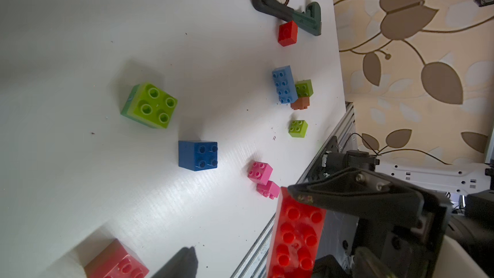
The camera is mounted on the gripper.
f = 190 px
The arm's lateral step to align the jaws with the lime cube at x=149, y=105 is 11.6 centimeters left.
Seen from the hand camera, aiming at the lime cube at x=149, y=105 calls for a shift up.
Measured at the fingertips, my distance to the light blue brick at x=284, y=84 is 32.1 centimeters.
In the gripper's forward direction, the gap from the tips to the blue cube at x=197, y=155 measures 13.4 centimeters.
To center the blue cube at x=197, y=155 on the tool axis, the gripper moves 9.0 centimeters left and 2.1 centimeters down.
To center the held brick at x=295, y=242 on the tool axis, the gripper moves 1.5 centimeters right and 3.2 centimeters down.
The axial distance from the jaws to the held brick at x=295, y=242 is 3.3 centimeters.
